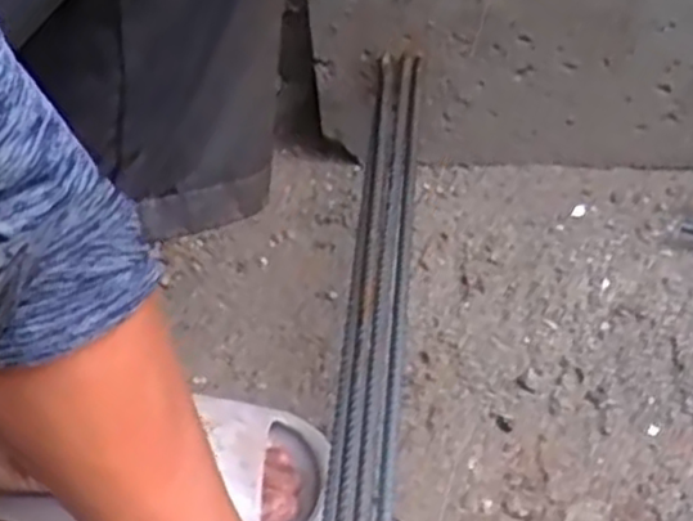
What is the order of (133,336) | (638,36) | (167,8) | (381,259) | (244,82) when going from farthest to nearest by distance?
(638,36)
(381,259)
(244,82)
(167,8)
(133,336)

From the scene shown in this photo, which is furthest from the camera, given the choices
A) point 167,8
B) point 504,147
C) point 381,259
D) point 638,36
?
point 504,147

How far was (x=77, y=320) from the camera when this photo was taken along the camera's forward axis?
0.31m

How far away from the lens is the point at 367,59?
0.75 metres

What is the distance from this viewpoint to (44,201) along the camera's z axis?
29.7cm

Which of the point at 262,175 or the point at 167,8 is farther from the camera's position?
the point at 262,175

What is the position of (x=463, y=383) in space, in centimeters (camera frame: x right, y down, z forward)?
(9.1, 9.6, 68.3)

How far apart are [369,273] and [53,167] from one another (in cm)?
34.0

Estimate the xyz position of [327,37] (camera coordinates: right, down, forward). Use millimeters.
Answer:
(-16, -182, 739)

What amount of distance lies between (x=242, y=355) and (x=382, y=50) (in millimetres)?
276

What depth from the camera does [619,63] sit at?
2.362 feet

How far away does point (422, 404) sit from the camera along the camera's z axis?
67.7 cm

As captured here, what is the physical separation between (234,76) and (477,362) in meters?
0.33

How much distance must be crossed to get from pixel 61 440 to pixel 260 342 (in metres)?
0.40

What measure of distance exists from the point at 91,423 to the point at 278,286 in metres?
0.44

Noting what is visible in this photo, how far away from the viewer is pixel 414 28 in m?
0.72

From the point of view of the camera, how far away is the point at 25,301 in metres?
0.30

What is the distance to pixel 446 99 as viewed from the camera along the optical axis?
2.535 ft

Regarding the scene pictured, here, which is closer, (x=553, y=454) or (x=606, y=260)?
(x=553, y=454)

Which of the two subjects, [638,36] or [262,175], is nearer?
[262,175]

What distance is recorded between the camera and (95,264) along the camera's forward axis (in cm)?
30.9

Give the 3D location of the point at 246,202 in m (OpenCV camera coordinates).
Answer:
(-0.056, -0.032, 0.501)

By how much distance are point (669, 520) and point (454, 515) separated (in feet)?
0.48
